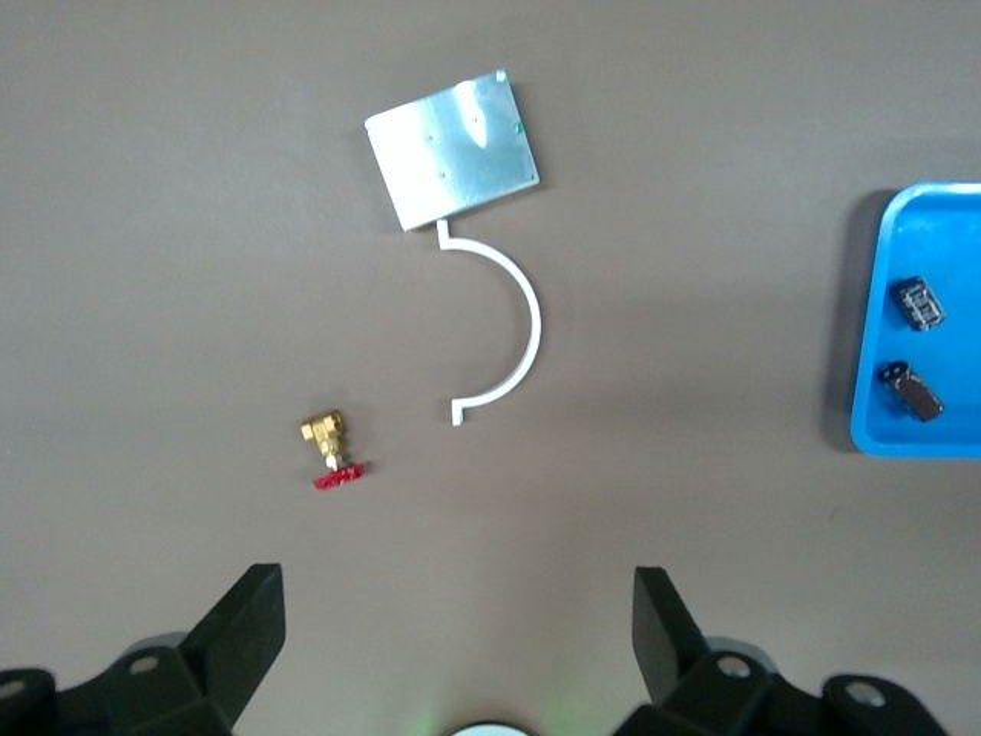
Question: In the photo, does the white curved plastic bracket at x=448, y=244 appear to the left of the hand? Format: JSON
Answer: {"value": true}

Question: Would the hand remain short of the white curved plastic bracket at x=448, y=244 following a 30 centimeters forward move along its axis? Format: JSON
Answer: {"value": true}

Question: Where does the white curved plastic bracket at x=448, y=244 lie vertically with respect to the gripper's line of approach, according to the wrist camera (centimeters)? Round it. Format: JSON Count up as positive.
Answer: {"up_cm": 15}

